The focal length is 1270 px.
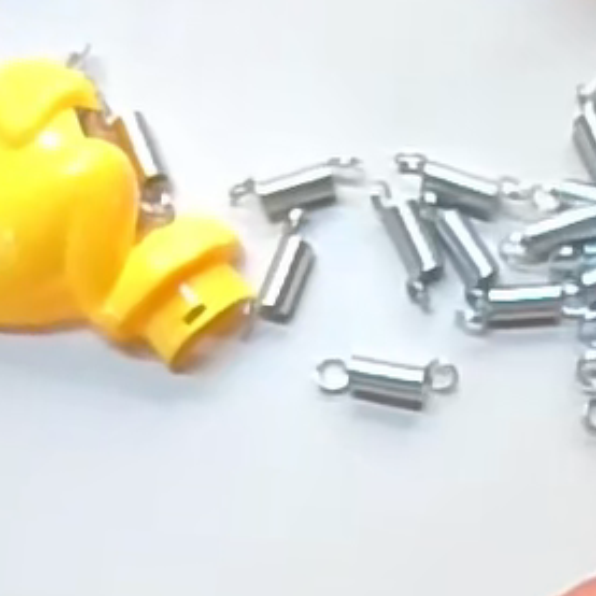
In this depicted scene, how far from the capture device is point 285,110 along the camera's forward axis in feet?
0.917

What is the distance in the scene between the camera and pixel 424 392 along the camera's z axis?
0.257 meters

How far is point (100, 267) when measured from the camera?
249 millimetres

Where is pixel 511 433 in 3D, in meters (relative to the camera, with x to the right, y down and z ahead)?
(0.043, 0.028, 0.255)

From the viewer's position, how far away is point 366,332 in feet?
0.860

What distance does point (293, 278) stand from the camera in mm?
263

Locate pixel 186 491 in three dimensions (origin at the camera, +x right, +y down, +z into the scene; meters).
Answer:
(-0.022, 0.039, 0.255)

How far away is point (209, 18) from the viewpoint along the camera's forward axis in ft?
0.932

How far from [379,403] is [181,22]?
3.73 inches

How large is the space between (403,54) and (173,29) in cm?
5.0

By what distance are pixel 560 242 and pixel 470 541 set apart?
0.210 ft

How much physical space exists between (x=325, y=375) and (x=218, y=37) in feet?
0.261

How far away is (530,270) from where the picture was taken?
0.850ft

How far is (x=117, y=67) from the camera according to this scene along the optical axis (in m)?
0.279

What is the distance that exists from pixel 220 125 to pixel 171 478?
7.7 centimetres

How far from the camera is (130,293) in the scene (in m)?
0.250

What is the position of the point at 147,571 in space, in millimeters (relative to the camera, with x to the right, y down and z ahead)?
(-29, 54, 250)

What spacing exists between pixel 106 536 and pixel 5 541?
1.9 centimetres
